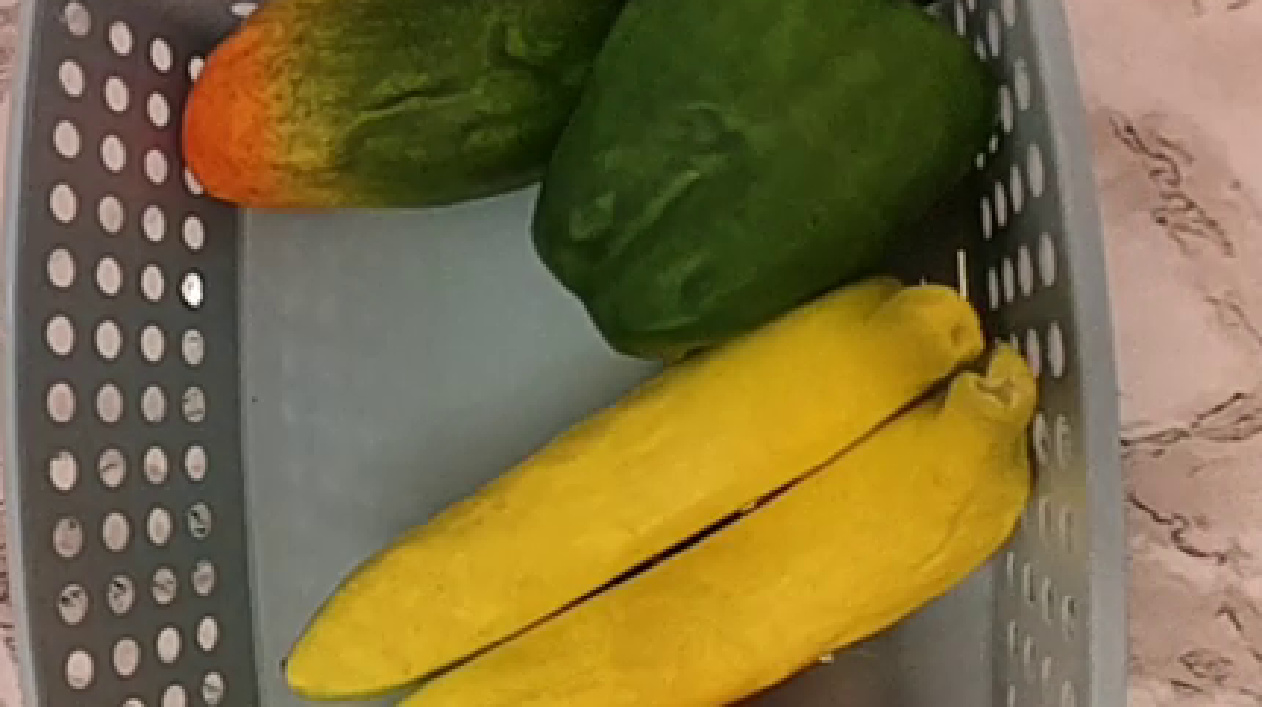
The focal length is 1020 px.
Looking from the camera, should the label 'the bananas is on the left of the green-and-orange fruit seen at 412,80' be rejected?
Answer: yes
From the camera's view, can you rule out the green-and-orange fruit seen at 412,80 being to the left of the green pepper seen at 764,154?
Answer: no
